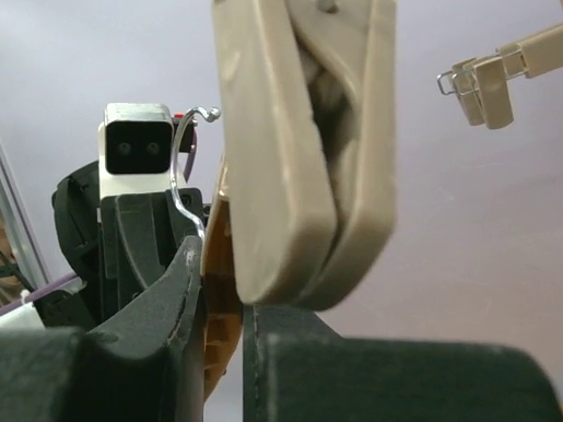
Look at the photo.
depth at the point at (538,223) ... 674 millimetres
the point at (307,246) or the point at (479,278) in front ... the point at (307,246)
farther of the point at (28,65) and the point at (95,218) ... the point at (28,65)
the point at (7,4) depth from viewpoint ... 690 millimetres
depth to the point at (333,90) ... 73 millimetres
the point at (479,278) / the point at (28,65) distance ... 757 millimetres
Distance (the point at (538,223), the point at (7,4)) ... 855 millimetres
